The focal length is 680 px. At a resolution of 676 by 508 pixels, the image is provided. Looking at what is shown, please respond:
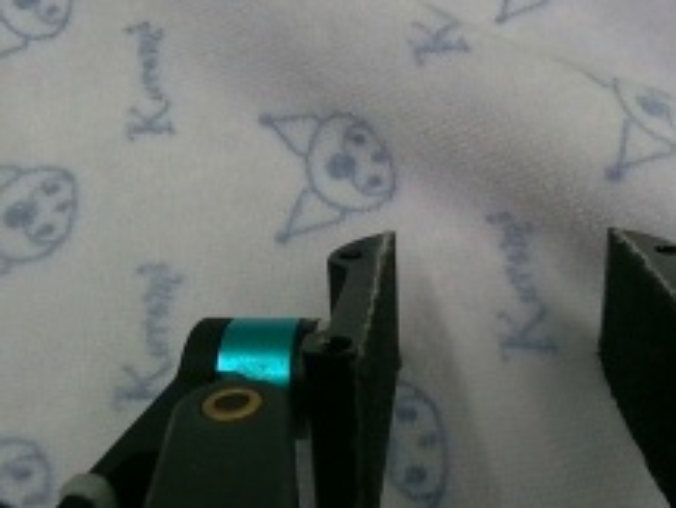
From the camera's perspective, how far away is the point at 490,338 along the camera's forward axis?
13.8 cm

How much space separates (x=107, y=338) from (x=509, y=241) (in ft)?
0.305

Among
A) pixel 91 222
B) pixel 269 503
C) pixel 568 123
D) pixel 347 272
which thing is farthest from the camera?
pixel 91 222

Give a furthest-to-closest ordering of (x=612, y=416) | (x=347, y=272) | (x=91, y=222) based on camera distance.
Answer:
1. (x=91, y=222)
2. (x=612, y=416)
3. (x=347, y=272)

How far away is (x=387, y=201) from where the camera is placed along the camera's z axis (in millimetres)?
162

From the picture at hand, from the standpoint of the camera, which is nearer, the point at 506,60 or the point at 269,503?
the point at 269,503

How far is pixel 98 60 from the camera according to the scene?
0.188 m

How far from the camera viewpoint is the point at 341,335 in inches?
3.27

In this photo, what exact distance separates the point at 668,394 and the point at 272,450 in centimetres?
5.2

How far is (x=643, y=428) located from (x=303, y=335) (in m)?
0.050

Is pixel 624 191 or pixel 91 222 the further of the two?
pixel 91 222

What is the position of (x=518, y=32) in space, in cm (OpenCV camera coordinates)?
(4.6, -5.6, 16.6)

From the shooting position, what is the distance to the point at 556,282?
5.70 inches

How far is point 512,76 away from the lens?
6.13 inches

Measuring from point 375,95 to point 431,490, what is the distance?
0.092m

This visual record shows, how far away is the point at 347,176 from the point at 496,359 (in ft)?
0.193

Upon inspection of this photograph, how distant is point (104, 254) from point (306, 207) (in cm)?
5.0

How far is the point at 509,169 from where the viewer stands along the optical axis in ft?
0.497

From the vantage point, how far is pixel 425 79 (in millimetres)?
160

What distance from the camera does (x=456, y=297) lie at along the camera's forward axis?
144 mm

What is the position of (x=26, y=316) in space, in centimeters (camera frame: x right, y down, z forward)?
(-7.0, 1.4, 16.6)

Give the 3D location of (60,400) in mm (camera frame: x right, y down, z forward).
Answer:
(-58, 31, 151)

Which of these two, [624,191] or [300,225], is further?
[300,225]
